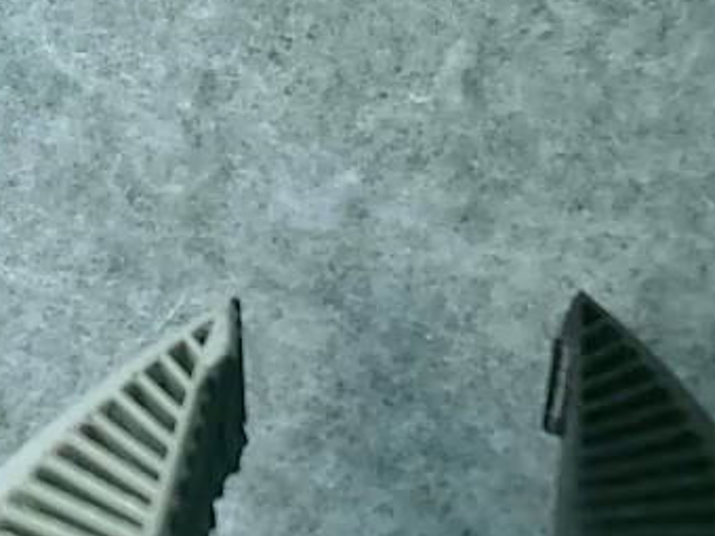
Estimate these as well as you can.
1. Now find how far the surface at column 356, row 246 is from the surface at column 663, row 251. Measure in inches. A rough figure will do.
2
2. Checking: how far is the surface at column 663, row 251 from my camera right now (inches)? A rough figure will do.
7
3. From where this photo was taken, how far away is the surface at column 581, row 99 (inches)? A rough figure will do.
7
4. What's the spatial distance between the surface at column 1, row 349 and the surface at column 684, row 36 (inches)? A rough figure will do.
6
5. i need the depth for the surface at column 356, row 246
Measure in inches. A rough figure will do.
8
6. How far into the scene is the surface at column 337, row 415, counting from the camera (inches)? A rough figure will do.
8
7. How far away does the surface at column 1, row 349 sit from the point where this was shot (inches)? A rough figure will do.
8
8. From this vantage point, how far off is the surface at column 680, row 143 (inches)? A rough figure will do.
7
